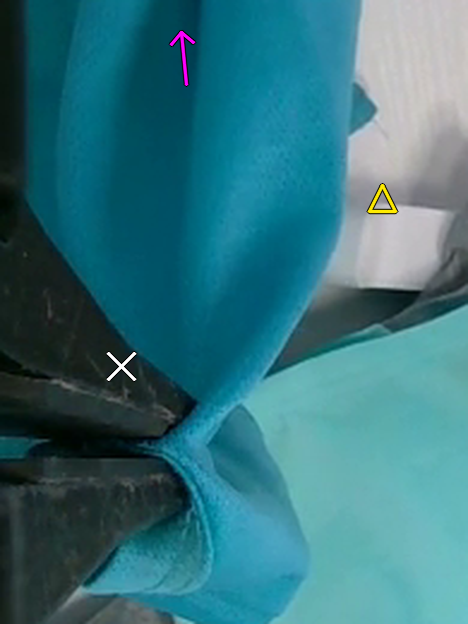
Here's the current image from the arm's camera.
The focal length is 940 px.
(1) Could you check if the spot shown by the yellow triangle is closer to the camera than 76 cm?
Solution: yes
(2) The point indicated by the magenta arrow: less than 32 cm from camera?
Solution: yes
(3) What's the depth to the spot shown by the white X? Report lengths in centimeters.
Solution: 10.8
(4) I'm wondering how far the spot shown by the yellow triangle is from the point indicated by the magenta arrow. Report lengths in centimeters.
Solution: 15.0
